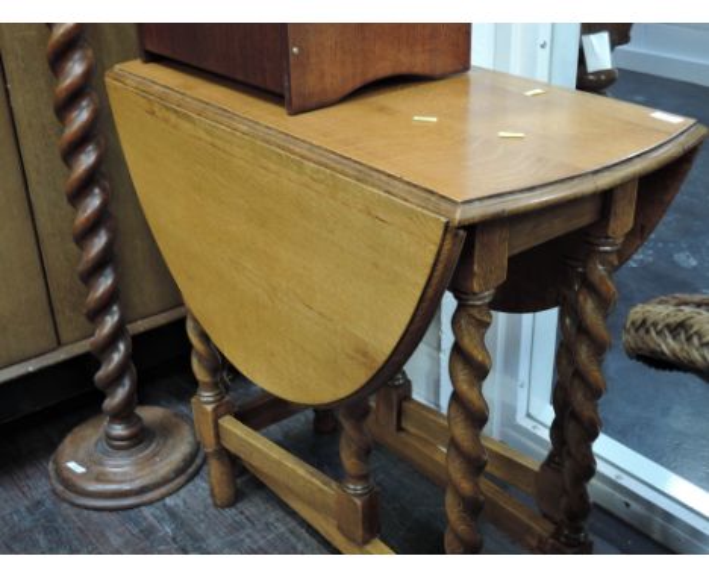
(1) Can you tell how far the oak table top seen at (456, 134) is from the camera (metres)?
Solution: It's 1.998 m away.
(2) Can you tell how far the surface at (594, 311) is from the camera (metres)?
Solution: It's 2.103 m away.
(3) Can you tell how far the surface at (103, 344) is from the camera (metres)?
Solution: It's 2.684 m away.
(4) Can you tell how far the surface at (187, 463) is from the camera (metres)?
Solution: It's 2.816 m away.
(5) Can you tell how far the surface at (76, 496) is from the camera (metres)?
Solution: It's 2.734 m away.
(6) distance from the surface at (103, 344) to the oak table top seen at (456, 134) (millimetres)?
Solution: 1003 mm or so.
